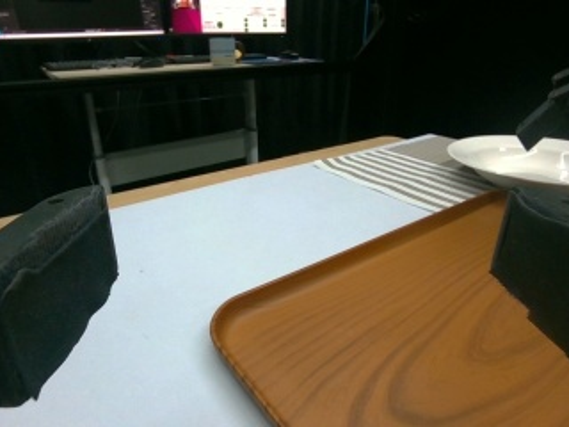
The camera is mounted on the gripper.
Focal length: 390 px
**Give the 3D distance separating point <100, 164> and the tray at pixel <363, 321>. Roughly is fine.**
That's roughly 157 cm.

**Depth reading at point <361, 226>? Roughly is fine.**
Estimated at 39 cm.

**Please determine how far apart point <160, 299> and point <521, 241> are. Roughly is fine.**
roughly 25 cm

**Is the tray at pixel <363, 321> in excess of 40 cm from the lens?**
no

